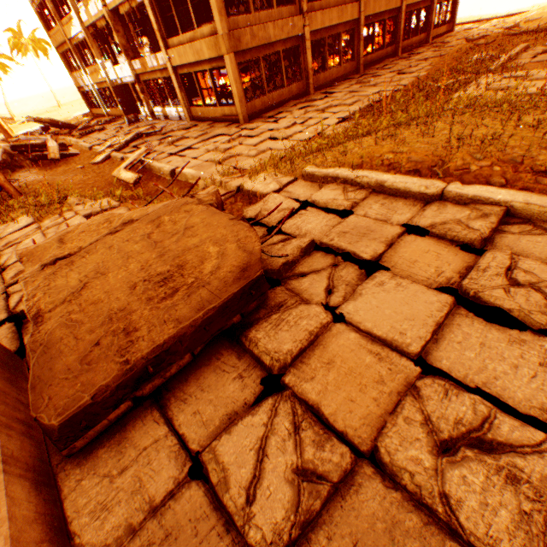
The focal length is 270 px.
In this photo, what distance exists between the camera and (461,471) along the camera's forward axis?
1.61 m

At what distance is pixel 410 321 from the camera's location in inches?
95.3

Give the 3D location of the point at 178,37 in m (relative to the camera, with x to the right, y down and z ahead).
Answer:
(-4.57, -11.33, 13.11)

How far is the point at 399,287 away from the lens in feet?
8.95

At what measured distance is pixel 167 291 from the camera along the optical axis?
108 inches

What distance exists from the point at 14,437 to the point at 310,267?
3075 mm

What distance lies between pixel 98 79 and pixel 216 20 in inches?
680

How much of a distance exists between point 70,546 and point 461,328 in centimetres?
336

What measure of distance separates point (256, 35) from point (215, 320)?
47.6ft

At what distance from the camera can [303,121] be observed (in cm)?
1144

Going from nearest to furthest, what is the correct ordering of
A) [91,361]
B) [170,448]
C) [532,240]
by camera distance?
[170,448]
[91,361]
[532,240]

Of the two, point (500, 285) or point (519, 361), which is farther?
point (500, 285)

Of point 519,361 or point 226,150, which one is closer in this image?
point 519,361

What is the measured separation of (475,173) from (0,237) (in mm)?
9149

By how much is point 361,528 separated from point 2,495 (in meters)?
2.21

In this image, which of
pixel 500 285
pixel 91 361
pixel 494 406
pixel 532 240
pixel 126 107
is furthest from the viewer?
pixel 126 107

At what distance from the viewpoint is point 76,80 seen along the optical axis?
26.0 meters

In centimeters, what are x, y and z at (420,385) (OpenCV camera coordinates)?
(108, 82, 201)

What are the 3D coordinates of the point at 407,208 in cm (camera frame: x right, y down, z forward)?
(186, -91, 381)

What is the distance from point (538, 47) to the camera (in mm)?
12500

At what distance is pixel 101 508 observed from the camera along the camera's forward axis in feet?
6.01

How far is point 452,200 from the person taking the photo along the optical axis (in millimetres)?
3645

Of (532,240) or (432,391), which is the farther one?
(532,240)
